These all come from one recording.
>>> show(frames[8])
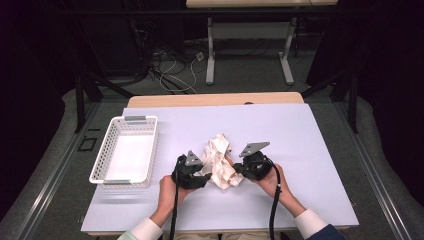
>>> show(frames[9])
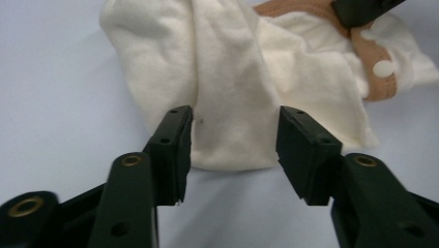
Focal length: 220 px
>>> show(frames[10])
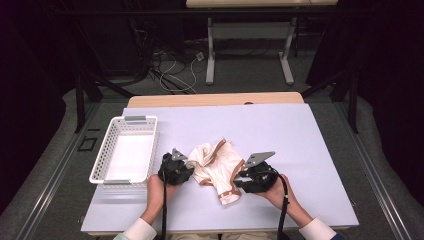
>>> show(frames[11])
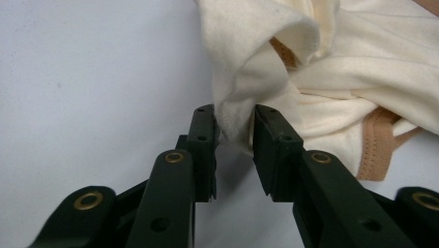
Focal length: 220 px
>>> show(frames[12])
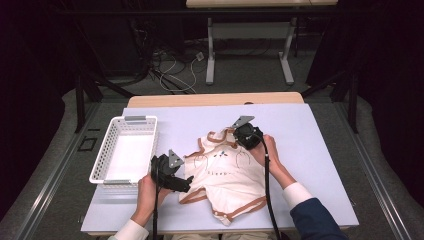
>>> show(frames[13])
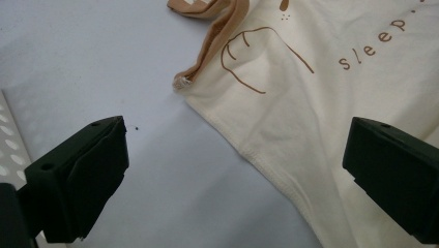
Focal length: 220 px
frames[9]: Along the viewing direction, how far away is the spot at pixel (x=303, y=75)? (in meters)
Roughly 0.109 m.
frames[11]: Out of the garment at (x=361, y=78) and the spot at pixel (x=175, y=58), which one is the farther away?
The spot at pixel (x=175, y=58).
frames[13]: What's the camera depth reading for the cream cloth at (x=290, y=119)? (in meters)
Roughly 0.138 m.
